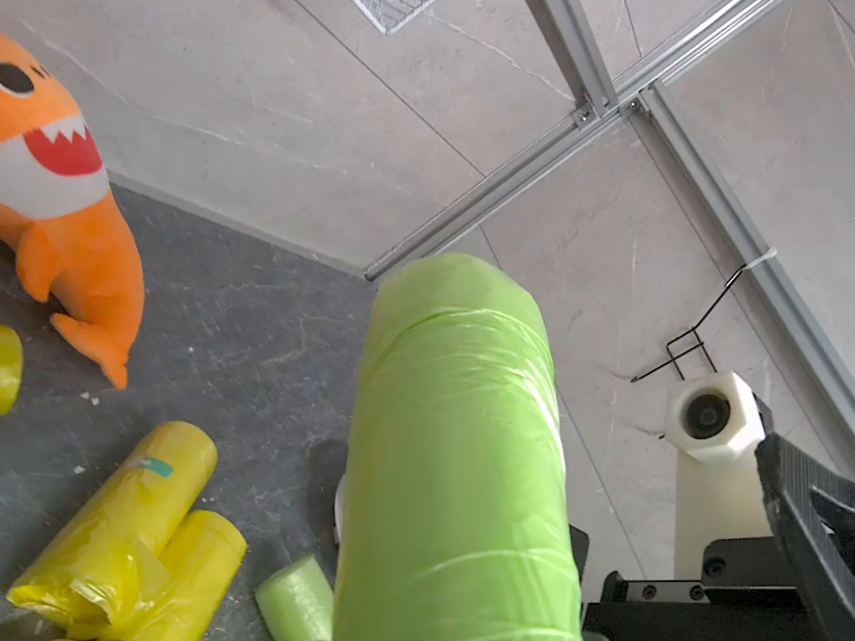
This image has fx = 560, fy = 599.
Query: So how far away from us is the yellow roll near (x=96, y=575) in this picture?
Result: 30.3 cm
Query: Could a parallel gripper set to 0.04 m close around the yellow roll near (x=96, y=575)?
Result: nope
